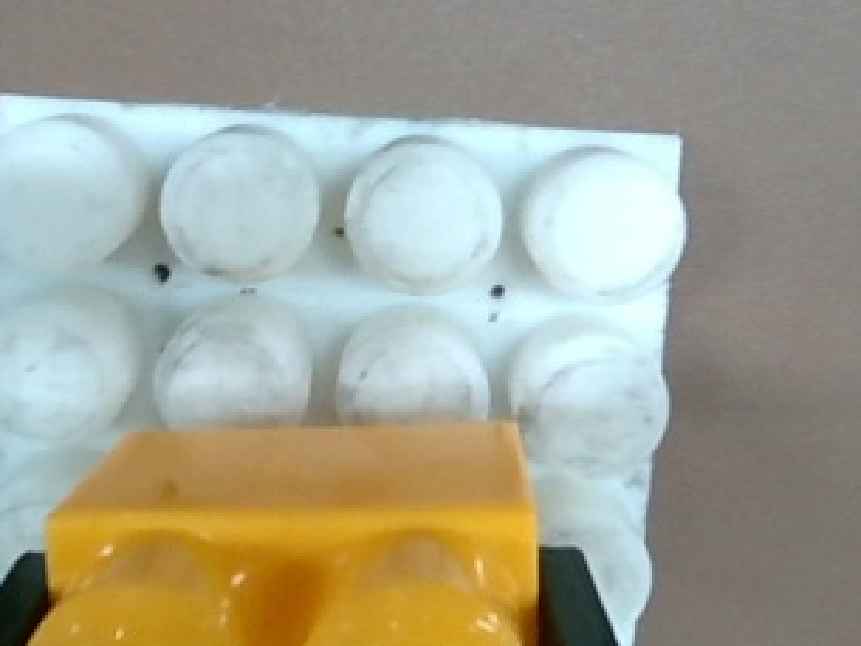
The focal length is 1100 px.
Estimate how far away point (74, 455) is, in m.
0.20
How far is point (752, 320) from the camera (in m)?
0.21
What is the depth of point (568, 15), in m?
0.20
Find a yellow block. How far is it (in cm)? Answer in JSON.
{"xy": [323, 590], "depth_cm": 13.5}
